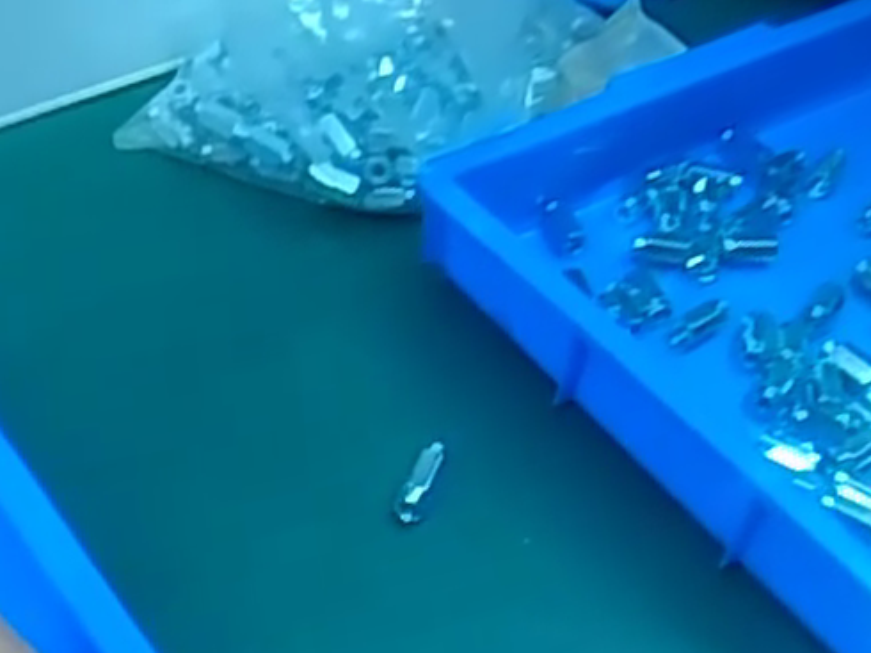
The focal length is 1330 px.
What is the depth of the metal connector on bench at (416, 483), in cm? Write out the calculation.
Opposite edges: (437, 441), (401, 525)
Physical span ≈ 3.0 cm
Apparent span = √((437 - 401)² + (525 - 441)²) = 91 px
Depth = focal length × physical span / apparent span = 1330 × 3.0 / 91 = 43.8 cm
